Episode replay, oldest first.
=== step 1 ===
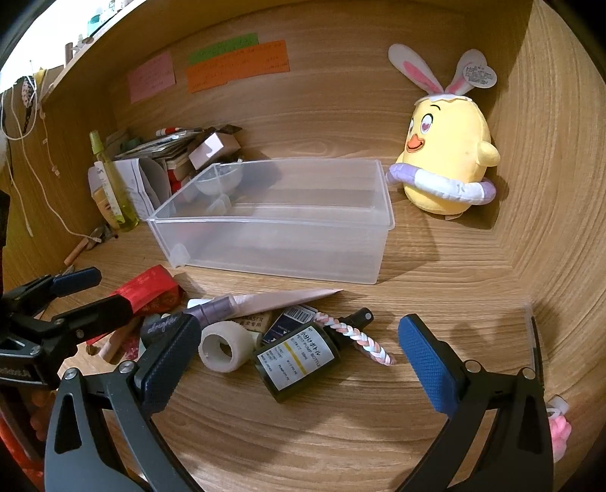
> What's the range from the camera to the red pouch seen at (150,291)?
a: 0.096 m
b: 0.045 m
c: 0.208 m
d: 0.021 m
c
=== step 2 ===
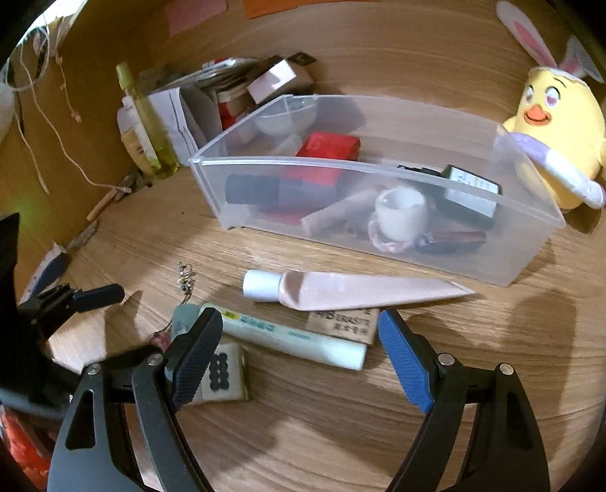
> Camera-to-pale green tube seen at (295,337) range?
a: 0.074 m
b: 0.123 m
b
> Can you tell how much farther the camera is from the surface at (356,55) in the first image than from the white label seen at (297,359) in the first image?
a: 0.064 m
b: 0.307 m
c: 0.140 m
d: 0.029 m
c
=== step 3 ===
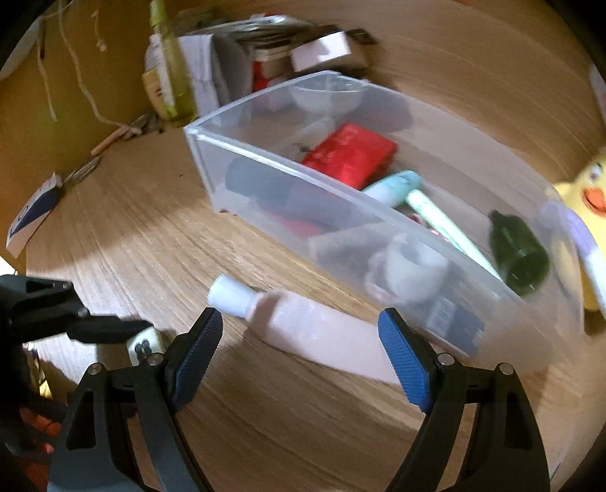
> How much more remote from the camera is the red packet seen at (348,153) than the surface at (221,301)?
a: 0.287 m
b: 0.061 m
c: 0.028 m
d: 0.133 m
b
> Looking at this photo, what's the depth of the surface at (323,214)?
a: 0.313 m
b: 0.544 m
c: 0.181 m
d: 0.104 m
d
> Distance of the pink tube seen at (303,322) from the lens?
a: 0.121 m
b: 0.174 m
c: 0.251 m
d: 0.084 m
a
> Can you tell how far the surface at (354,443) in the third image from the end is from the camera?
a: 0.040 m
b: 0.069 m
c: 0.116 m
c
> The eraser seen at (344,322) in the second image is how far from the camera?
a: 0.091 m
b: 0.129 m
b
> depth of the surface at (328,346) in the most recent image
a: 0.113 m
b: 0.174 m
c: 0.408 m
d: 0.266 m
a
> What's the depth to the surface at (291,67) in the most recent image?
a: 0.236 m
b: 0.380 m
a
